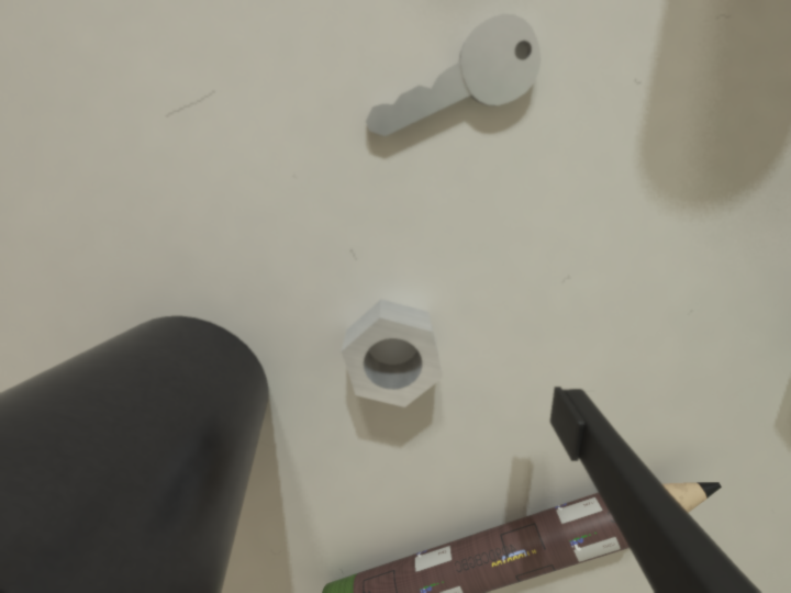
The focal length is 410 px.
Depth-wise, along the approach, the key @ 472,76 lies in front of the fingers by 17 mm.
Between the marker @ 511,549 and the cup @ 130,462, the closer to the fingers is the cup.
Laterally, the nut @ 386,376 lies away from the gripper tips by 6 mm to the right.
